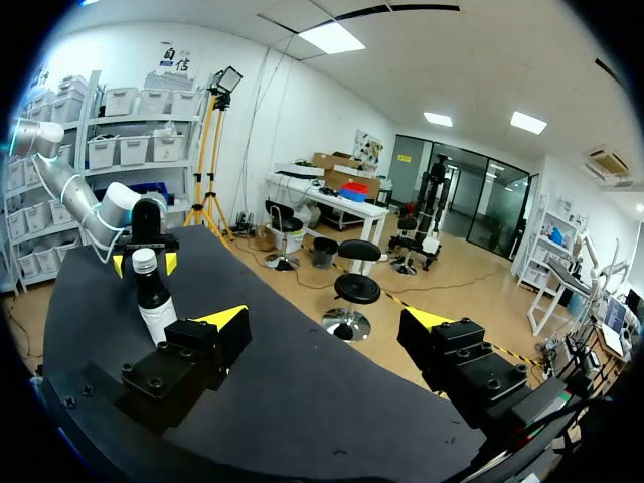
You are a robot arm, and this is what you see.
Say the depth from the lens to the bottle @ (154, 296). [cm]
24 centimeters
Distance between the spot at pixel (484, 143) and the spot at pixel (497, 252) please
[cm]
247 centimeters
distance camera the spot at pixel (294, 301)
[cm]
163 centimeters
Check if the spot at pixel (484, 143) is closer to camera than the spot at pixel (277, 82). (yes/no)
no
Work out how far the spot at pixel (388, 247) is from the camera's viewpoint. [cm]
296 centimeters
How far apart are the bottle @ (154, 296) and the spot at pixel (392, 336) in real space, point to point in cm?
156 centimeters
